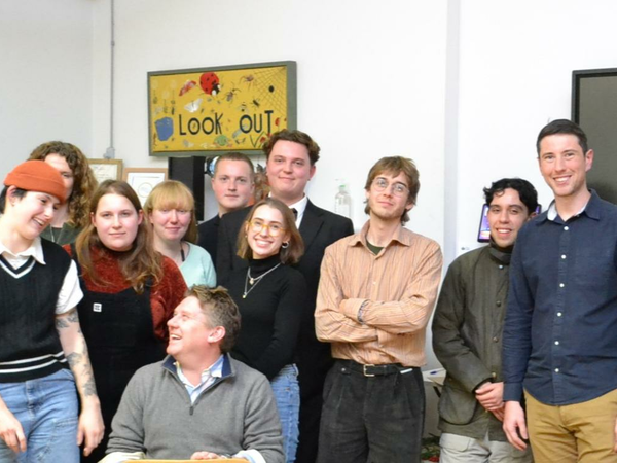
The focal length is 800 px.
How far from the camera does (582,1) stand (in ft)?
12.5

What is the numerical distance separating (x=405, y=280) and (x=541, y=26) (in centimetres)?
175

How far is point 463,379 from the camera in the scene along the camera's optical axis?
2.87 metres

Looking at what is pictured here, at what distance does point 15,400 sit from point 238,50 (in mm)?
2903

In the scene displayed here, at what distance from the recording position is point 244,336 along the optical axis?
9.39 feet

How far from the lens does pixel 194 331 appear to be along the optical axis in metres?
2.42

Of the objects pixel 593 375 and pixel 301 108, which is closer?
pixel 593 375

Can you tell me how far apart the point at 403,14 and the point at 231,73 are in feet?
3.63

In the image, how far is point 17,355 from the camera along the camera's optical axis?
2429 mm

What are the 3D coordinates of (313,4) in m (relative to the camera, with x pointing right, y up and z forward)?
(0.03, 1.28, 4.54)

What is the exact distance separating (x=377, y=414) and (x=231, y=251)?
2.92 feet

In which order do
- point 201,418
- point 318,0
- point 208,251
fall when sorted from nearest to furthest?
1. point 201,418
2. point 208,251
3. point 318,0

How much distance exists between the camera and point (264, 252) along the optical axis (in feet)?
9.55

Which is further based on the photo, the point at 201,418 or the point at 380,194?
the point at 380,194

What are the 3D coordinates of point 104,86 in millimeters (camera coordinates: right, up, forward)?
(-1343, 951, 5335)

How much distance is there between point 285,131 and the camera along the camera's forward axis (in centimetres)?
347

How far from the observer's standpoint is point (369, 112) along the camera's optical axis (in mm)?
4360

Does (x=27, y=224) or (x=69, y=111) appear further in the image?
(x=69, y=111)

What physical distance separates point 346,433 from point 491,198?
1020mm

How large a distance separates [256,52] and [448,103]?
1262 millimetres

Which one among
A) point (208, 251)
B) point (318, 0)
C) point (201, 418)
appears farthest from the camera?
point (318, 0)

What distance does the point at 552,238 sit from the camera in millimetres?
2595

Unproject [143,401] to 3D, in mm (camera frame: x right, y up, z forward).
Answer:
(-496, -512, 2432)
